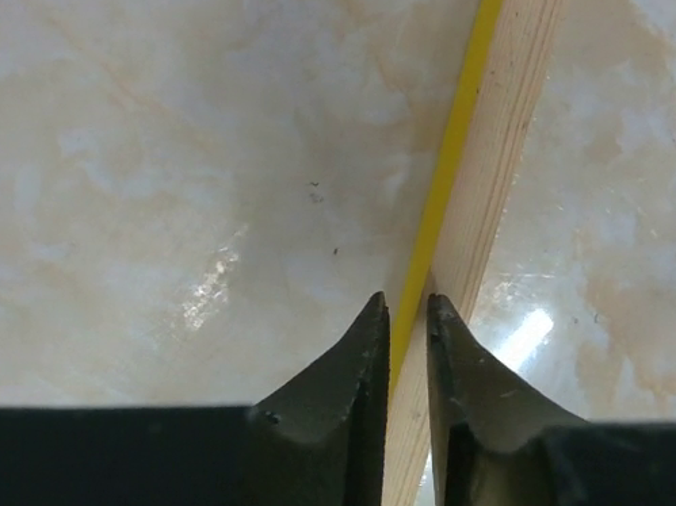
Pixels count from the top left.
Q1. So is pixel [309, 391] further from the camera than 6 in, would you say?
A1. No

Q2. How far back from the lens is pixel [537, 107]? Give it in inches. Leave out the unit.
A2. 6.1

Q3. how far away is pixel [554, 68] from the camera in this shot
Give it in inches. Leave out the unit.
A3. 6.0

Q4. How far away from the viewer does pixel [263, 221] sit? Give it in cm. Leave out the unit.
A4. 16.2

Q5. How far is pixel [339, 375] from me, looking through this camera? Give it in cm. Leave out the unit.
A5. 9.4

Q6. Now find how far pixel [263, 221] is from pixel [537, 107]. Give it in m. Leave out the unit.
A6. 0.081

